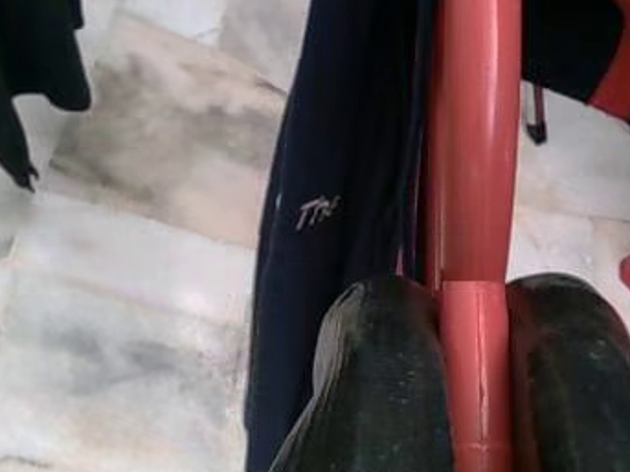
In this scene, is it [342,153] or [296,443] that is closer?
[296,443]

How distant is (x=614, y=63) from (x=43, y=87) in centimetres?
88.2

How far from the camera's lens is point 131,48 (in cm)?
116.7

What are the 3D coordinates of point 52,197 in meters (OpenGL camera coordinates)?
(-0.334, 0.048, -1.007)

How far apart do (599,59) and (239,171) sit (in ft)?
3.014

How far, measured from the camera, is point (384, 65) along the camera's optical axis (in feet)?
0.447

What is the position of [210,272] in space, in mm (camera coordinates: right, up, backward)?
(-128, -47, -953)

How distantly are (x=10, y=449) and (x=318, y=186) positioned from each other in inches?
30.51

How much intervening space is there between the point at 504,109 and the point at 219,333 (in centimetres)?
83.8

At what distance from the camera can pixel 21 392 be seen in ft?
2.813

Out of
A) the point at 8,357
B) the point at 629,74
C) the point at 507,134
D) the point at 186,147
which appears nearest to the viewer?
the point at 507,134

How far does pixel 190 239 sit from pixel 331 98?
85.2cm

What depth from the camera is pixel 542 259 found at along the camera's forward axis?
99.9 cm

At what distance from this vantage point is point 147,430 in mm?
837

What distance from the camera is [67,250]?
37.85 inches

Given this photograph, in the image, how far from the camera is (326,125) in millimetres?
148

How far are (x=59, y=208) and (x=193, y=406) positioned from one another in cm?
32.8

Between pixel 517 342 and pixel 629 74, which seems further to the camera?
pixel 629 74

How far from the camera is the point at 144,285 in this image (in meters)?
0.938

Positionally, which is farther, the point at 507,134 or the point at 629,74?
the point at 629,74

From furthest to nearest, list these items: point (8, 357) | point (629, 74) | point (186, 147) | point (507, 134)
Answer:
point (186, 147) → point (8, 357) → point (629, 74) → point (507, 134)

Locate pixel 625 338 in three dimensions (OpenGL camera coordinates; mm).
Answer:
(32, -11, -73)

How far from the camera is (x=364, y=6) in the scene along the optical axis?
0.127m
